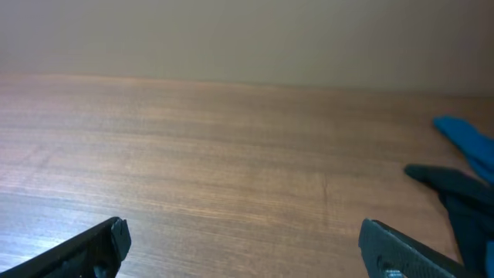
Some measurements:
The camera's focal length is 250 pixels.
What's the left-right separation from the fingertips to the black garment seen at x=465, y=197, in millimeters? 285 mm to the right
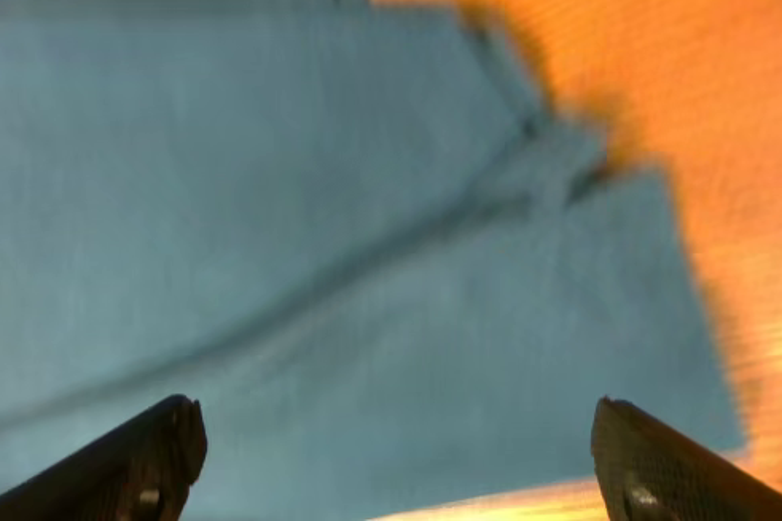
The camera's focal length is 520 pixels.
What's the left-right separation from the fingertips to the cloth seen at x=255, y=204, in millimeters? 68 mm to the left
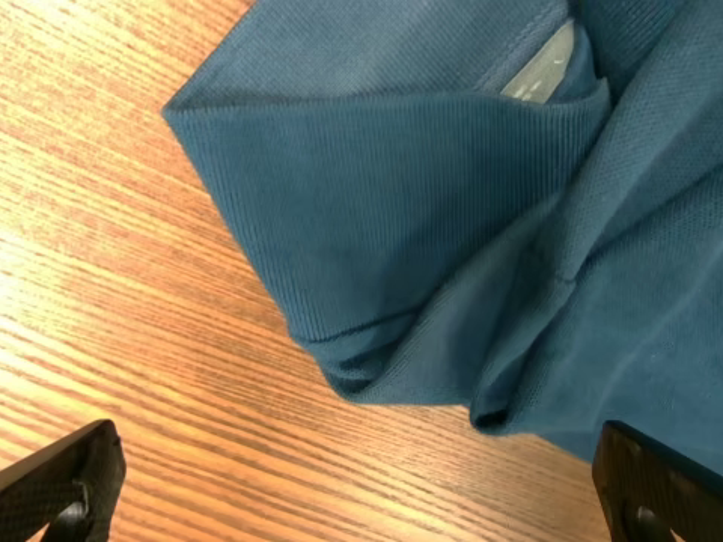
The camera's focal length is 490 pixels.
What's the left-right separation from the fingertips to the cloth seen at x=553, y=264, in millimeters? 65 mm to the right
